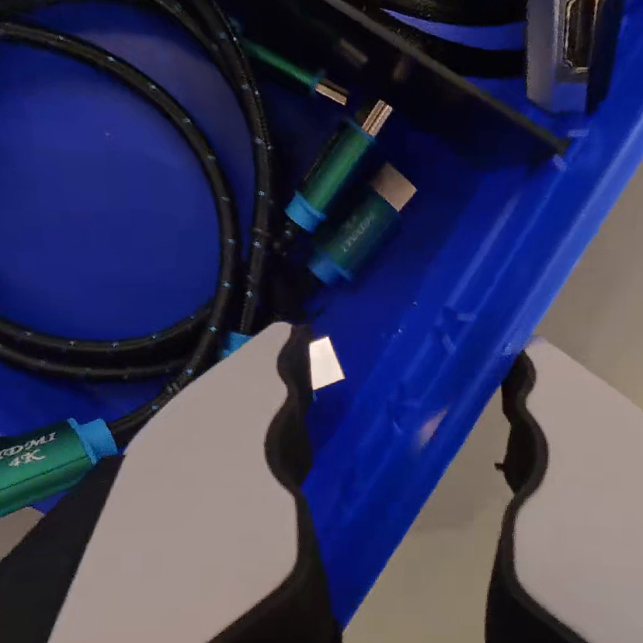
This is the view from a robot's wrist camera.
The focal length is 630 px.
The spot at pixel (x=157, y=138) sits 21.9cm from the camera.
Depth-wise, of the spot at pixel (x=497, y=291) and the spot at pixel (x=613, y=637), the nearer is the spot at pixel (x=613, y=637).
From where the picture was taken, the spot at pixel (x=453, y=228) is about 20.7cm away.
The distance from the camera to the spot at pixel (x=182, y=448) is 9.4cm.
From where the picture was taken, the spot at pixel (x=133, y=484) is about 8.8cm away.
From the viewpoint of this photo, the spot at pixel (x=62, y=199) is 22.3cm away.
